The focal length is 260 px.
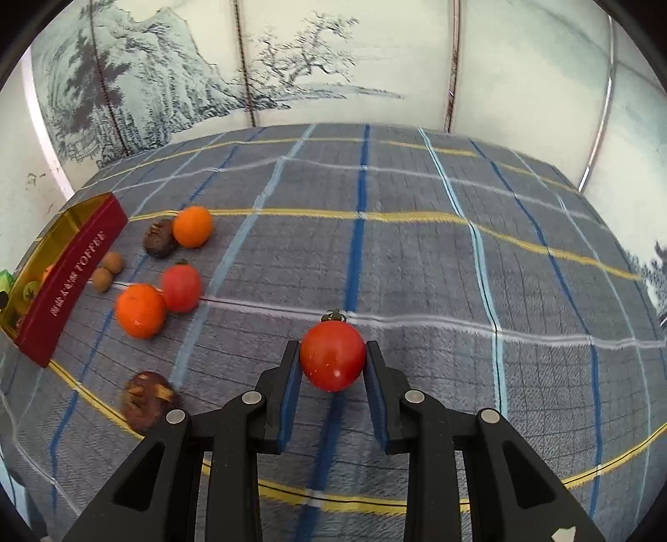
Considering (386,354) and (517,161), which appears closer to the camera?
(386,354)

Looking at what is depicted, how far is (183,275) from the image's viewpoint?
157 mm

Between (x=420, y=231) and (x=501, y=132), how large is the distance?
20.43 inches

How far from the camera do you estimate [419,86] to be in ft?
1.400

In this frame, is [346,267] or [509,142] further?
[509,142]

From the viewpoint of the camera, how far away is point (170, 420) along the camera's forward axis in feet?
0.202

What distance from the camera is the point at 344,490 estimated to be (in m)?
0.096

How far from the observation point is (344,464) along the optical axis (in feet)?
0.347

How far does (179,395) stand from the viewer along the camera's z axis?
129 mm

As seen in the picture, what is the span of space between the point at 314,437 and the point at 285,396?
0.055m

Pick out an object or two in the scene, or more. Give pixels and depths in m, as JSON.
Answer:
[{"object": "red tomato", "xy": [332, 361], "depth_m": 0.099}]

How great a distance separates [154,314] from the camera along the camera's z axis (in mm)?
144

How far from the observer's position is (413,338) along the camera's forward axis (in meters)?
0.150

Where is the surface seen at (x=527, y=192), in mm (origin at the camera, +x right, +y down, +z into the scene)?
(279, -129, 270)

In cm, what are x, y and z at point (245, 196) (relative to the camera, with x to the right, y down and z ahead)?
(-9.6, -9.6, 26.3)

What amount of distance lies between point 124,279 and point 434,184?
35.4cm

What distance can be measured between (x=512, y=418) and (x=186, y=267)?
0.238 m

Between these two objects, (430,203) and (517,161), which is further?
(517,161)
